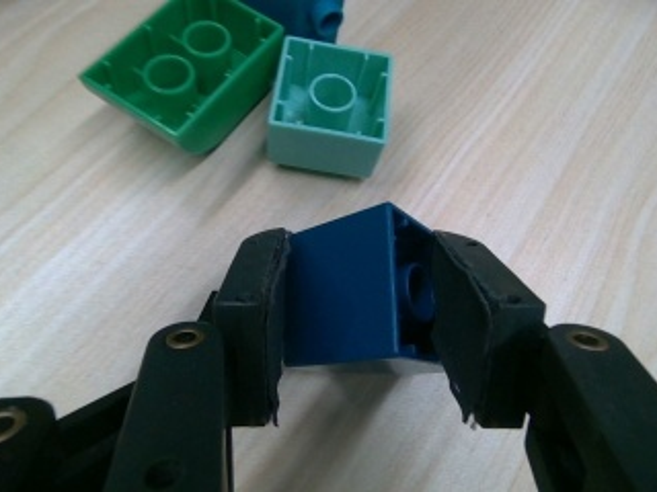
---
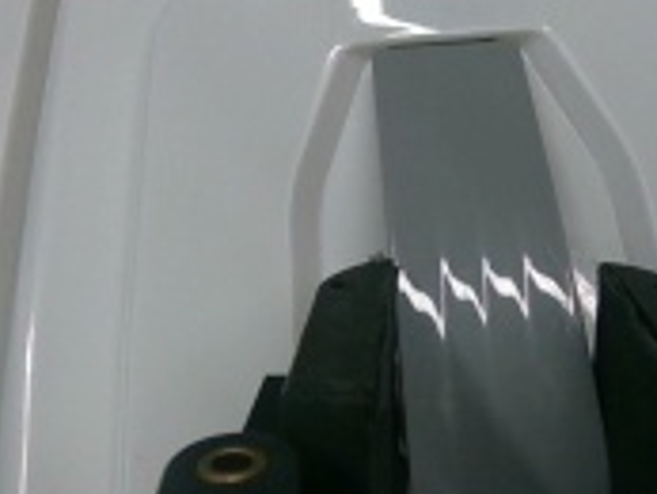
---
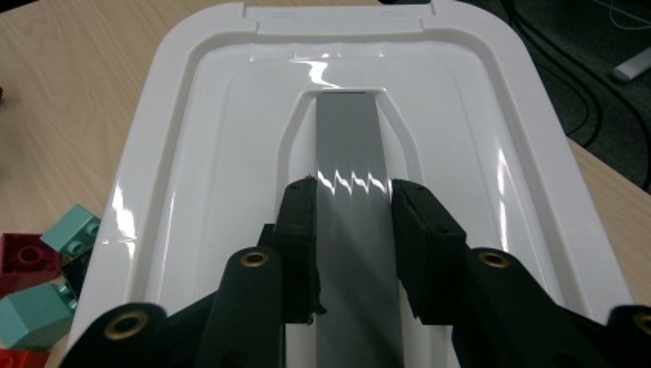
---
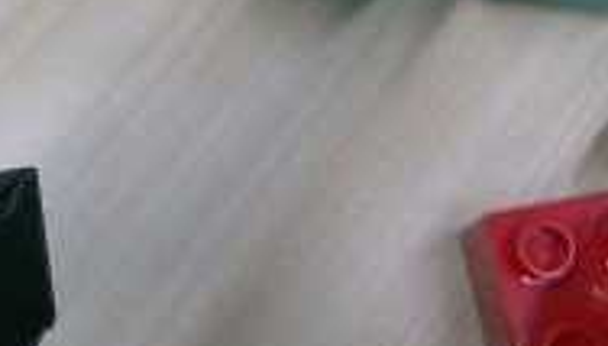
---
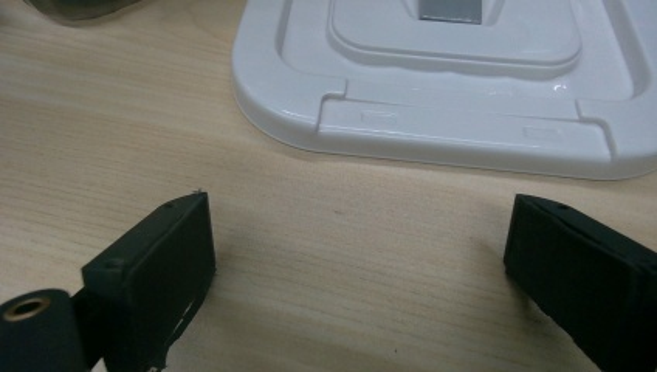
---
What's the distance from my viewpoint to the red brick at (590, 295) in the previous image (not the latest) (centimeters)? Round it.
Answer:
11
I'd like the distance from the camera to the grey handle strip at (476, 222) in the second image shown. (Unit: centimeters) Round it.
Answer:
12
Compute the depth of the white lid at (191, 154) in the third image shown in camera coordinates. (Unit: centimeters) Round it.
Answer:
16
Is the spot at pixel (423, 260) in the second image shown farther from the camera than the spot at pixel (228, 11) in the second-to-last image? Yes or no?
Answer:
no
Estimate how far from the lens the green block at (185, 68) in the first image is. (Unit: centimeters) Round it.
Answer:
12
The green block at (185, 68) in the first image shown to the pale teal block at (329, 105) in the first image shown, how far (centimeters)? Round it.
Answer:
4
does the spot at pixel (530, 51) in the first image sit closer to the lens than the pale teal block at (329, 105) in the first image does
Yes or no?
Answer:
no
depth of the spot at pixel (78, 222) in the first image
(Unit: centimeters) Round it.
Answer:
12
